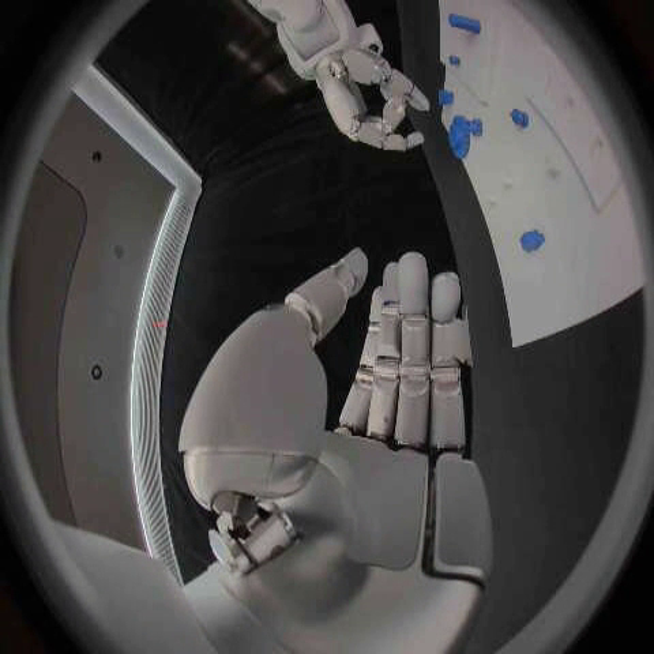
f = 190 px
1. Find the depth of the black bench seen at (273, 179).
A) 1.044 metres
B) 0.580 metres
A) 1.044 metres
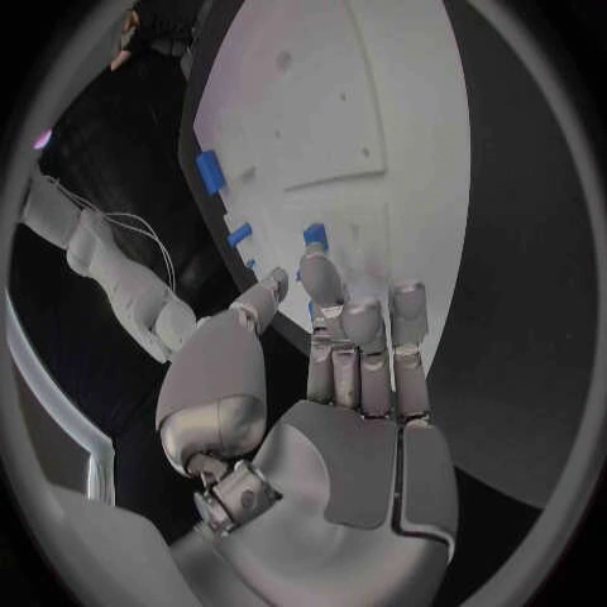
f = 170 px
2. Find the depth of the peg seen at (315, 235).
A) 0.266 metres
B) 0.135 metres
B) 0.135 metres
